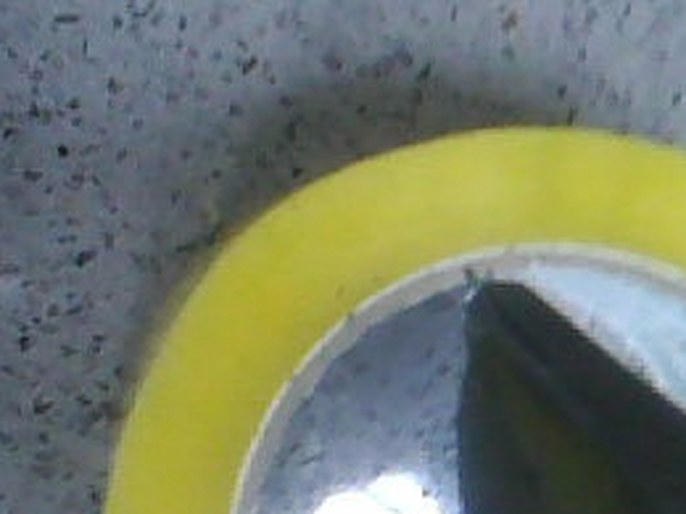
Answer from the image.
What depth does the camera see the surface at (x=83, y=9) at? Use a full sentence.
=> In this image, the depth of the surface at (x=83, y=9) is roughly 19.9cm.
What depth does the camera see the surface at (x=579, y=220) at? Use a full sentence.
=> In this image, the depth of the surface at (x=579, y=220) is roughly 16.5cm.
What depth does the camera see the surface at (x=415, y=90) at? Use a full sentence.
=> In this image, the depth of the surface at (x=415, y=90) is roughly 20.9cm.
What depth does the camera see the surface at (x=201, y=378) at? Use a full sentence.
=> In this image, the depth of the surface at (x=201, y=378) is roughly 16.0cm.
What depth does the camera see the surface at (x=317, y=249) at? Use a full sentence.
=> In this image, the depth of the surface at (x=317, y=249) is roughly 16.3cm.
